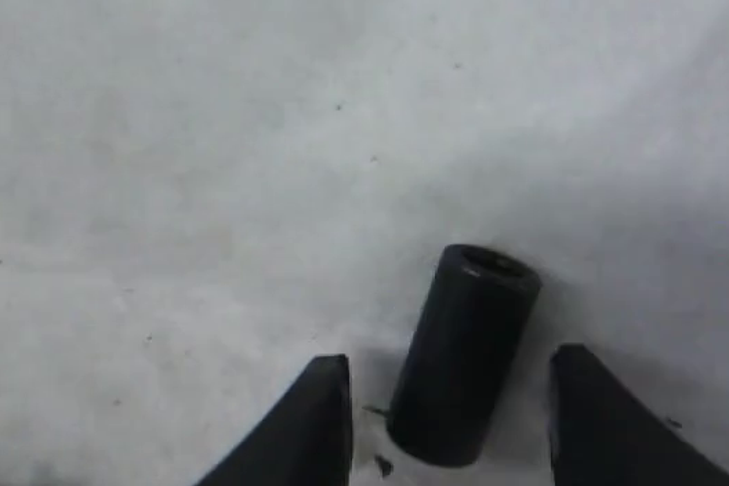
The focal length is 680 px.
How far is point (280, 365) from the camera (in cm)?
13.7
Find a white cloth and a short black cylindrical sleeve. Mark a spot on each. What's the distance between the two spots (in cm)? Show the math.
White cloth: pixel (412, 55), depth: about 12.5 cm
Short black cylindrical sleeve: pixel (464, 354), depth: about 11.5 cm
Gap in the image plane: about 5.3 cm
Depth gap = 12.5 - 11.5 = 1.0 cm
Distance = sqrt(gap in the image plane^2 + depth gap^2) = sqrt(5.3^2 + 1.0^2) = 5.4 cm
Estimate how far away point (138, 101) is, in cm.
13.5
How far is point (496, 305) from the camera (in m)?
0.113
